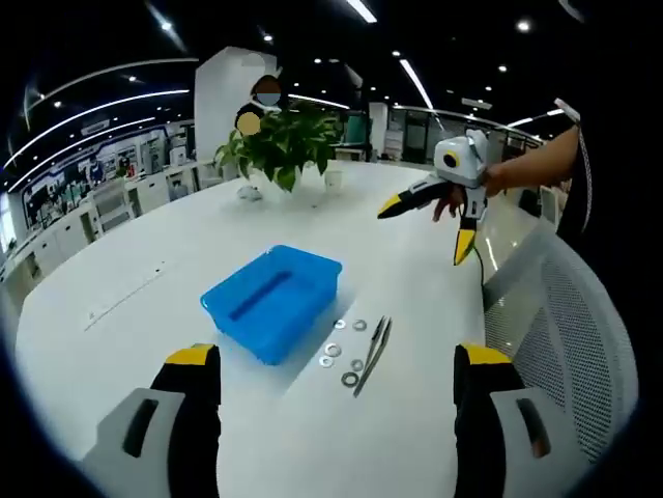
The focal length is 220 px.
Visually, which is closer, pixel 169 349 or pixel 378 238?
pixel 169 349

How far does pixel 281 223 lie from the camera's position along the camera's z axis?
56.2 centimetres

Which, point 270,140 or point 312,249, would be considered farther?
point 270,140

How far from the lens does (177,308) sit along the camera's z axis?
0.277 meters

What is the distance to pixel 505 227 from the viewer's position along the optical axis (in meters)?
2.458

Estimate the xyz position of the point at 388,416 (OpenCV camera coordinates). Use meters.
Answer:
(0.053, 0.165, 0.166)

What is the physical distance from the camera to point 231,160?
55.5cm

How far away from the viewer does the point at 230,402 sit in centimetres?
16.9

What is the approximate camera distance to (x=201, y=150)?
3204 mm

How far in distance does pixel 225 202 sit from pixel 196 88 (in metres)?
4.051

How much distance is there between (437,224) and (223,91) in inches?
160.09

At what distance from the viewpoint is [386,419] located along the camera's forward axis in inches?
6.42

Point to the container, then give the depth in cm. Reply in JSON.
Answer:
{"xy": [295, 327], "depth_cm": 23.6}

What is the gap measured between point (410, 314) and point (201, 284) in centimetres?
35.1

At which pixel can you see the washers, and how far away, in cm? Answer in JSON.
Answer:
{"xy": [335, 351], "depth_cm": 24.1}

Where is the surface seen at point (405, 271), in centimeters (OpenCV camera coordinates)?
(12.7, 3.9, 38.5)

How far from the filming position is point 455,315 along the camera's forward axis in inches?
11.16

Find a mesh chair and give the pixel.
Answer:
(570, 323)

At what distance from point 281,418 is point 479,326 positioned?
0.288 m
